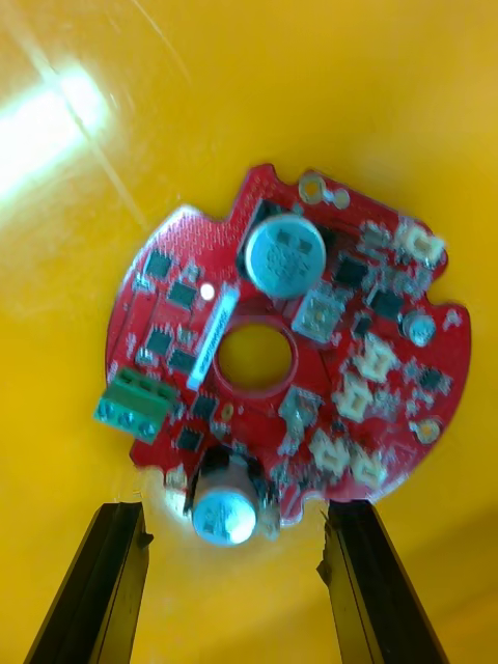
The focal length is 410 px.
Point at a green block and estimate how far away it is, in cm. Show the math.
Location: (137, 405)
Opposite edges: (106, 390), (165, 417)
Size in the image = √((165 − 106)² + (417 − 390)²) = 65 px
Real size ≈ 1.5 cm
Distance from the camera = focal length × real size ÷ size in the image = 410 × 1.5 ÷ 65 = 9.5 cm
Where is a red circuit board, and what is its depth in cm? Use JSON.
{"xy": [187, 236], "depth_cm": 9.5}
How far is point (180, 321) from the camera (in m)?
0.101
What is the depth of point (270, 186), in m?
0.092
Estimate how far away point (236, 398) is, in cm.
10.6
